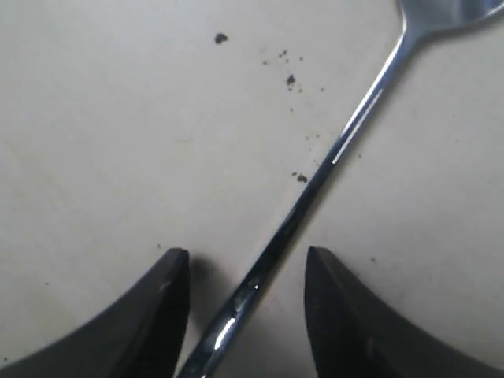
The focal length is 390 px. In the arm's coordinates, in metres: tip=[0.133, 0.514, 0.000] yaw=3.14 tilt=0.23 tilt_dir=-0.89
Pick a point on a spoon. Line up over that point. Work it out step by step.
Spoon: at (426, 17)
Spot straight below the gripper: (250, 270)
Offset right in the image ≈ 0.046 m
Offset up in the image ≈ 0.076 m
Image right, in the arm's axes = (cos(yaw), sin(yaw)) = (cos(3.14), sin(3.14)) = (-1.000, 0.002)
Image up, in the arm's axes = (-sin(yaw), cos(yaw)) = (-0.002, -1.000)
Move = offset right * image right + offset up * image up = 0.046 * (-1.000, 0.002) + 0.076 * (-0.002, -1.000) = (-0.046, -0.076) m
Target = tip + move = (0.133, 0.514) + (-0.046, -0.076) = (0.087, 0.438) m
Distance to move = sqrt((-0.046)^2 + (-0.076)^2) = 0.089 m
Already lined up (within 0.02 m)? 0.089 >= 0.02, so no
